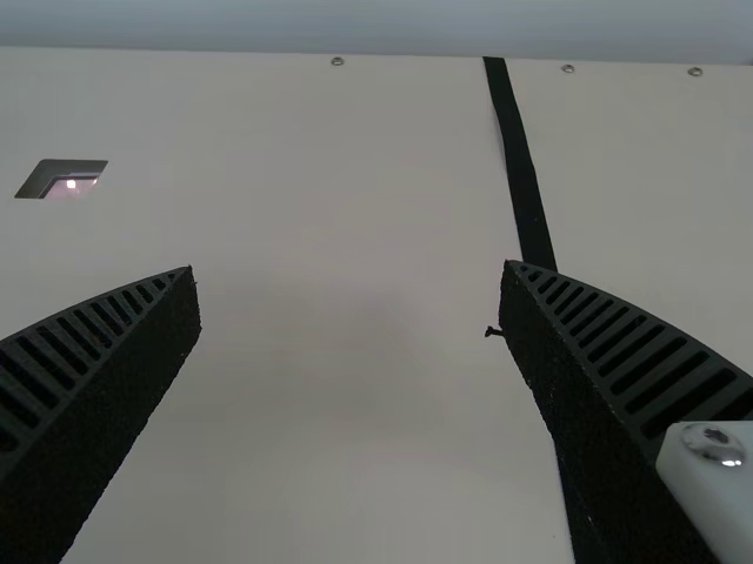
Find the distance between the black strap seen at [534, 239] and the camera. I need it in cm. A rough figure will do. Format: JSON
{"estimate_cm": 36}
